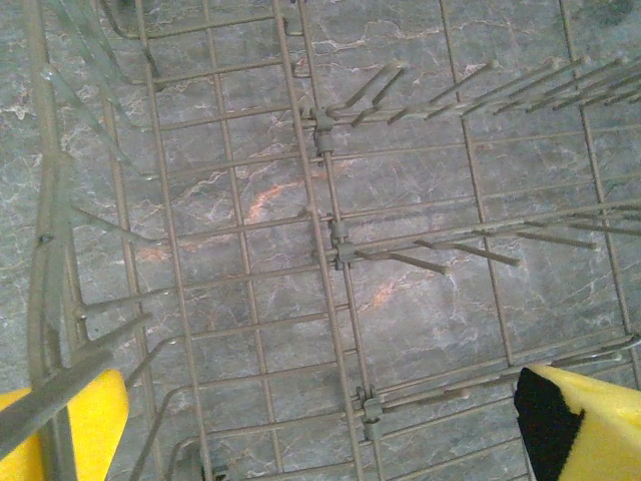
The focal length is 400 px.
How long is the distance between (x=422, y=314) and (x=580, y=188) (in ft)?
0.628

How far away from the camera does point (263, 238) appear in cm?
28.1

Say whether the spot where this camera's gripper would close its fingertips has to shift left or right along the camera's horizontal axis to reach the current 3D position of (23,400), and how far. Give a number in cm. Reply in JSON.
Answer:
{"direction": "left", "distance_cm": 5.6}

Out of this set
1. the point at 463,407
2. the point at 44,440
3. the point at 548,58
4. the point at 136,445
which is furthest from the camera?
the point at 548,58

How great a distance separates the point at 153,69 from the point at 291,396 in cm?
24.6

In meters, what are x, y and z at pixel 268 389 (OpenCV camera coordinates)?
(-0.032, 0.102, 0.272)

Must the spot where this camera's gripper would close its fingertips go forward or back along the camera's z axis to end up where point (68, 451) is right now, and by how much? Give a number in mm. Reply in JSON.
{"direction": "back", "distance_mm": 20}

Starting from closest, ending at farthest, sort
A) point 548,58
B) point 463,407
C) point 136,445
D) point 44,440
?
point 44,440 → point 136,445 → point 463,407 → point 548,58

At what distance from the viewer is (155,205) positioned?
26.6cm

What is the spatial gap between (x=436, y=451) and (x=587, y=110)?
0.327 m

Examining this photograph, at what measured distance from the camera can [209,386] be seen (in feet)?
0.861

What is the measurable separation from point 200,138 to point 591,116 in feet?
1.138

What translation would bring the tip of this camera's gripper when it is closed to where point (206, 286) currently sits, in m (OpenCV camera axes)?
(-0.075, -0.004, 0.174)

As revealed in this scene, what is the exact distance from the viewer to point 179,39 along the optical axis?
28.1cm

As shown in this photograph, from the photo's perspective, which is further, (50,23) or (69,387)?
(50,23)

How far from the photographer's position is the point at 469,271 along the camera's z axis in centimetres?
31.5

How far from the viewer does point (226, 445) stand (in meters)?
0.262

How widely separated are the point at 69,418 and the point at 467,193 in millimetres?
309

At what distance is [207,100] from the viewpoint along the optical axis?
11.07 inches

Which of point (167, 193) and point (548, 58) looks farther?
point (548, 58)

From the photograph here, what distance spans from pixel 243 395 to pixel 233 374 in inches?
0.62

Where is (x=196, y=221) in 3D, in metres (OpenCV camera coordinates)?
(-0.082, -0.013, 0.271)

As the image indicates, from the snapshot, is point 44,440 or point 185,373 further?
point 185,373

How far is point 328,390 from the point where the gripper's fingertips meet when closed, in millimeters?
200

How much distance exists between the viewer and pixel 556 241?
1.017ft

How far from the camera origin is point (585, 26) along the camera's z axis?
14.47 inches

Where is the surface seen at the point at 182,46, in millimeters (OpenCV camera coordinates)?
(-95, -140, 281)
